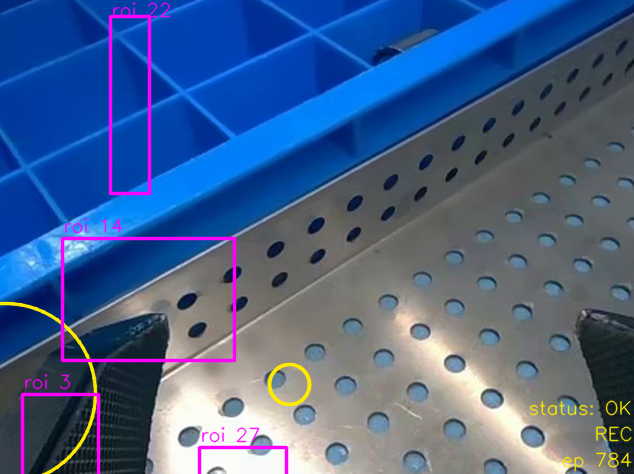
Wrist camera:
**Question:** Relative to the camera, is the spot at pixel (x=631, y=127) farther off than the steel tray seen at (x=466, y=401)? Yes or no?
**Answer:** Yes

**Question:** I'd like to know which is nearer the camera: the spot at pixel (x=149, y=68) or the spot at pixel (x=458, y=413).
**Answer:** The spot at pixel (x=458, y=413)

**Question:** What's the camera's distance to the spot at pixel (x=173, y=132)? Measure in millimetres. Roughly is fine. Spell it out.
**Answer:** Two hundred nine millimetres

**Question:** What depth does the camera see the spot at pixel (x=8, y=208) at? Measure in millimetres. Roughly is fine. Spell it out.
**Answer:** One hundred eighty-two millimetres

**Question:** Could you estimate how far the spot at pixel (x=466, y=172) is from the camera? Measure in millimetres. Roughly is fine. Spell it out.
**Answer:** Two hundred thirty-one millimetres

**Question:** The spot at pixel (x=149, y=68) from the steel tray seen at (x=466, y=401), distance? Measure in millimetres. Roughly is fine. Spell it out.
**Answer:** One hundred fifty-seven millimetres

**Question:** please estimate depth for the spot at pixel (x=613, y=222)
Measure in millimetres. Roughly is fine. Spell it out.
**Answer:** Two hundred twenty-six millimetres

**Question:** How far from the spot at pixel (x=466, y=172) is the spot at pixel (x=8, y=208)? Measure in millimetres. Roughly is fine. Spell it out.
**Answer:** One hundred fifty-nine millimetres

